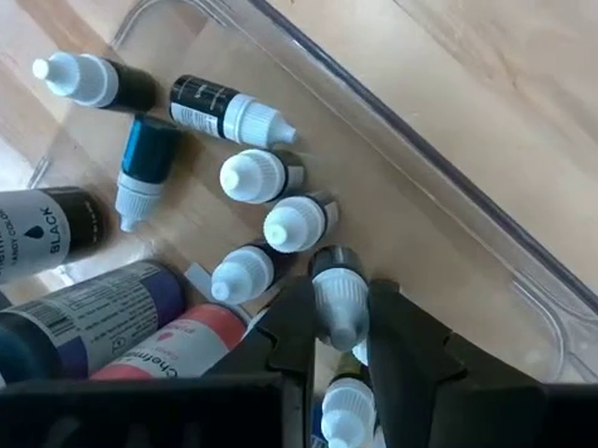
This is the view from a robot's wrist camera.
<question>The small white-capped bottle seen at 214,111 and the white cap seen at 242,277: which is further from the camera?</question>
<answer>the small white-capped bottle</answer>
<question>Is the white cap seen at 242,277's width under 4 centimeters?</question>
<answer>yep</answer>
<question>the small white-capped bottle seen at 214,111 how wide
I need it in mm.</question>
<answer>17 millimeters</answer>
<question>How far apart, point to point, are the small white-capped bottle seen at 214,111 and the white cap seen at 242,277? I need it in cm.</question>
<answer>6.2 centimeters</answer>
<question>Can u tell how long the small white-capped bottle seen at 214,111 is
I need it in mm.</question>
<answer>48 millimeters</answer>
